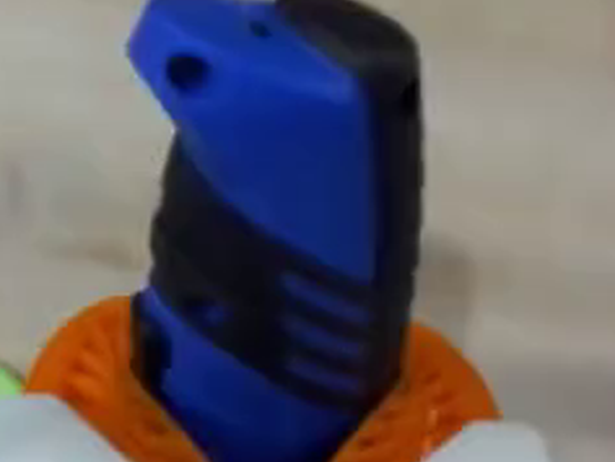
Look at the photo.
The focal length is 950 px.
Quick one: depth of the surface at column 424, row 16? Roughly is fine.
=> 499 mm
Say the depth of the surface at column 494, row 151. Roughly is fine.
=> 485 mm
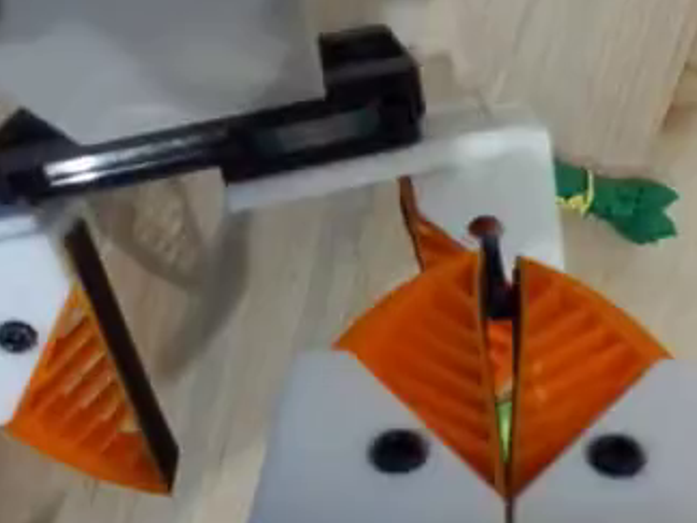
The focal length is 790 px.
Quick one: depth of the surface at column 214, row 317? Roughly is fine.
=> 428 mm
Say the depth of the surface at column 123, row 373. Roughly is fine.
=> 242 mm
